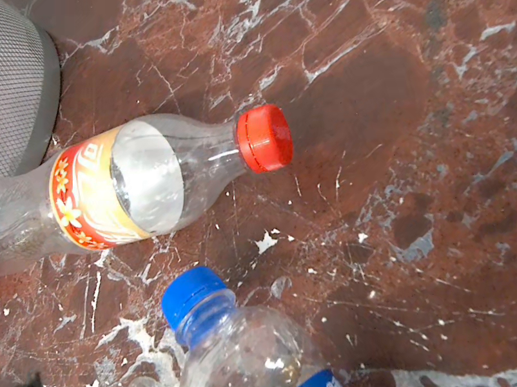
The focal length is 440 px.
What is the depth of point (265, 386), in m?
0.16
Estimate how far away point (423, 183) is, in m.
0.20
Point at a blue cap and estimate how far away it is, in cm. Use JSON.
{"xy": [198, 281], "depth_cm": 19.9}
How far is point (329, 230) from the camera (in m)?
0.22
